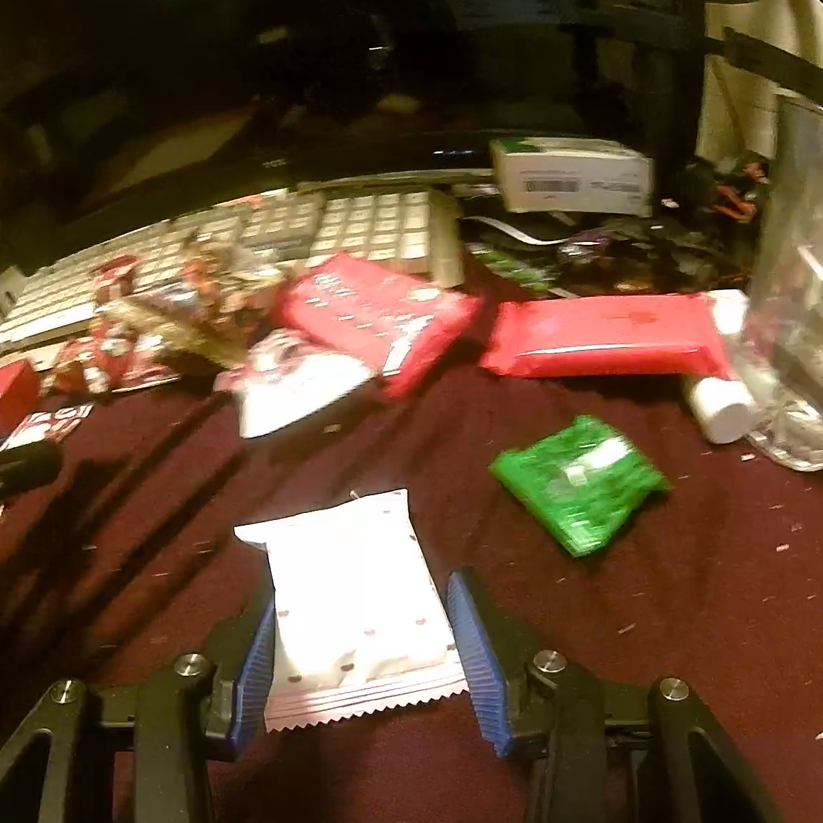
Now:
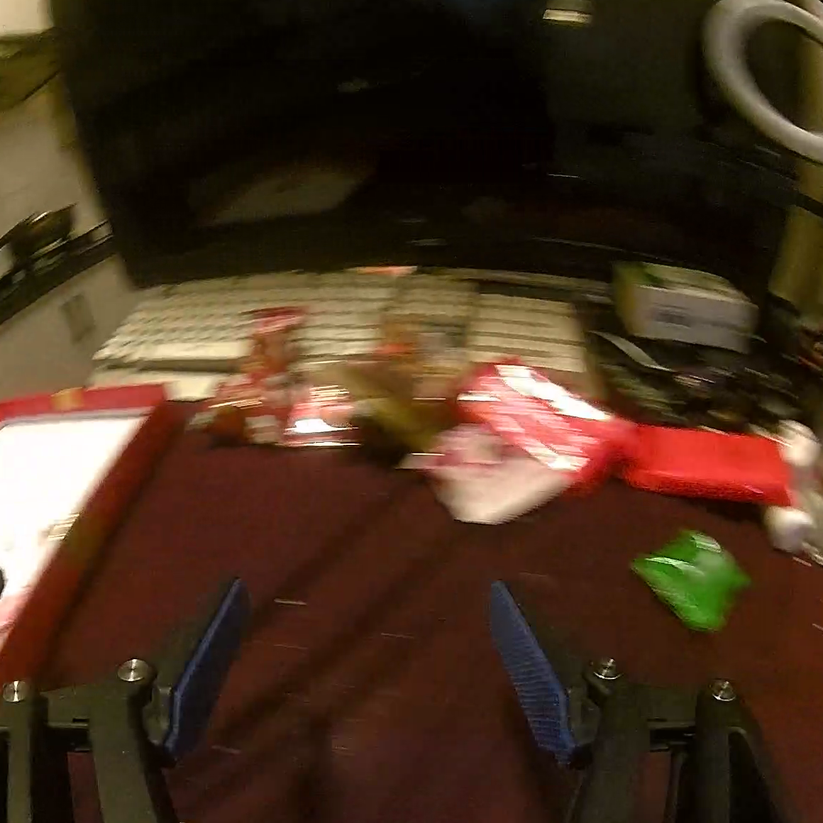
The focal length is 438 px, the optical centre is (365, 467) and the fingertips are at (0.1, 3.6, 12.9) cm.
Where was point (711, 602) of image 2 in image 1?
[606, 512]
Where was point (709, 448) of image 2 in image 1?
[597, 315]
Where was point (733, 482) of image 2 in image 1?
[629, 351]
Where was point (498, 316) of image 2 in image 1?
[347, 217]
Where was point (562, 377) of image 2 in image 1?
[410, 265]
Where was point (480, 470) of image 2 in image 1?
[276, 376]
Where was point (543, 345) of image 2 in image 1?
[394, 236]
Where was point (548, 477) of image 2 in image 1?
[359, 374]
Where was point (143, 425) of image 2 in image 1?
[0, 401]
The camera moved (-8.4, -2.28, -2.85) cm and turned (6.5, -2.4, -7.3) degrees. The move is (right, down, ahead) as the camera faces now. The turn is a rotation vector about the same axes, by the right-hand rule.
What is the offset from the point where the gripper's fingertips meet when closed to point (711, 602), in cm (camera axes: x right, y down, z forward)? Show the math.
In image 1: (606, 512)
Lens distortion: too large to triangulate
Estimated depth ≈ 14.2 cm
Right of the camera ≈ 15.4 cm
Down from the camera ≈ 6.0 cm
From the fingertips = (right, down, depth) - fingertips = (15.4, 6.0, 14.2) - (0.1, 3.6, 12.9) = (15.3, 2.4, 1.3) cm
If I closed now, would that point be between the fingertips? no
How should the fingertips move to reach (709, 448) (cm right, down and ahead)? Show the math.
In image 1: (597, 315)
Lens distortion: too large to triangulate
Estimated depth ≈ 19.7 cm
Right of the camera ≈ 20.1 cm
Down from the camera ≈ -1.1 cm
From the fingertips = (right, down, depth) - fingertips = (20.1, -1.1, 19.7) - (0.1, 3.6, 12.9) = (20.0, -4.7, 6.8) cm
If I closed now, would that point be between the fingertips? no
